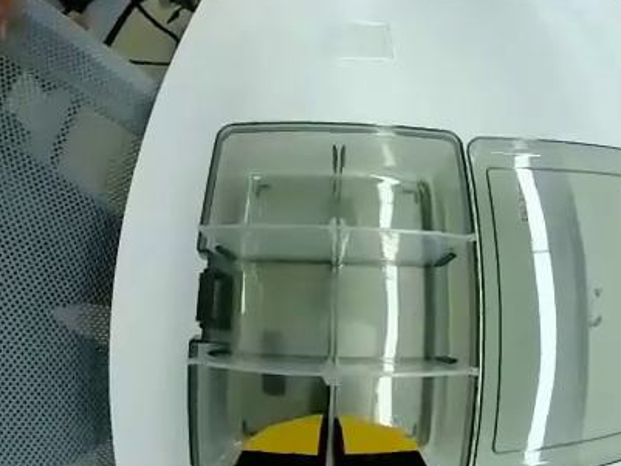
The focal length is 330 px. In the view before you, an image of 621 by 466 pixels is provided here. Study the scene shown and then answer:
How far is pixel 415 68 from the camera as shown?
0.22 m

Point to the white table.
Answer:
(417, 34)

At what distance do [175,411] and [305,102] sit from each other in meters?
0.21

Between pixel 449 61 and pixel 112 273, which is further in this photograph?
pixel 449 61

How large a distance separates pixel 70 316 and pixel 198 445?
137 millimetres

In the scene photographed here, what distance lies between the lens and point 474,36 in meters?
0.23

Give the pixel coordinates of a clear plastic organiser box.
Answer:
(277, 202)

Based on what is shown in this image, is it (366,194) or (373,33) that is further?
(373,33)

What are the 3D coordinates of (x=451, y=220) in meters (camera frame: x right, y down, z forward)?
(0.069, -0.007, 0.151)

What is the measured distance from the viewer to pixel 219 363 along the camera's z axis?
116 mm

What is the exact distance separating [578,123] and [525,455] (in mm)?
263

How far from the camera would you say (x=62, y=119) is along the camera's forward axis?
0.549 ft

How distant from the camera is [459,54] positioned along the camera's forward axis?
0.22m

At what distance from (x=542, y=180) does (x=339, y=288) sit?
12.4 centimetres

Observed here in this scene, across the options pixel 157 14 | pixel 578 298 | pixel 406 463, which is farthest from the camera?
pixel 157 14

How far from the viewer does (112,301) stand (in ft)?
0.63

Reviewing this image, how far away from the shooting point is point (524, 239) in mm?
133

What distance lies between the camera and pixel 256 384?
0.511 feet

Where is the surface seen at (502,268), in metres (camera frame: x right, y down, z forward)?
(0.088, 0.014, 0.132)
